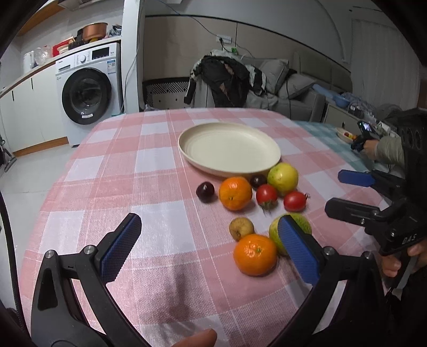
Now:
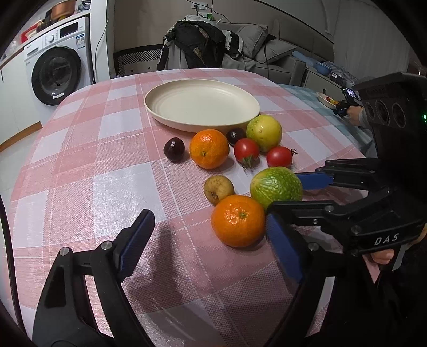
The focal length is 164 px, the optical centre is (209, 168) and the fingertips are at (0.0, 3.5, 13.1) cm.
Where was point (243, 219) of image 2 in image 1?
[258, 254]
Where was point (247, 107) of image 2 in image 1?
[269, 154]
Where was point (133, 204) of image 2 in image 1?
[167, 235]
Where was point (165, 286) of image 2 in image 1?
[190, 302]
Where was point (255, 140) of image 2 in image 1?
[274, 186]
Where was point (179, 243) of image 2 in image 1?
[205, 269]
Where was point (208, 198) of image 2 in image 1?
[232, 235]
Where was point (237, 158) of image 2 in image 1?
[258, 201]
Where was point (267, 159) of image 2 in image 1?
[284, 202]
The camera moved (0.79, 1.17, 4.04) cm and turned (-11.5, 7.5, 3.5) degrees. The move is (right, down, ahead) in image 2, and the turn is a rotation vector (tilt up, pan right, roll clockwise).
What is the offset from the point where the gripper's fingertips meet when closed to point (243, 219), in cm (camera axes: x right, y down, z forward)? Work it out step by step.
Same point in image 1: (258, 254)
Lens distortion: too large to triangulate
Estimated depth ≈ 10.6 cm
Right of the camera ≈ 2.3 cm
Down from the camera ≈ 3.5 cm
Offset = (right, down, depth) - fingertips = (2.3, 3.5, 10.6) - (0.0, 3.5, 13.1) = (2.3, 0.0, -2.5) cm
If I closed now, would that point be between the fingertips? maybe
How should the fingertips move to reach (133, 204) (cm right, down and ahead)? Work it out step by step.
Same point in image 1: (167, 235)
Lens distortion: too large to triangulate
Estimated depth ≈ 17.2 cm
Right of the camera ≈ -8.8 cm
Down from the camera ≈ 4.2 cm
Offset = (right, down, depth) - fingertips = (-8.8, 4.2, 17.2) - (0.0, 3.5, 13.1) = (-8.8, 0.7, 4.1) cm
If I closed now, would that point be between the fingertips? no
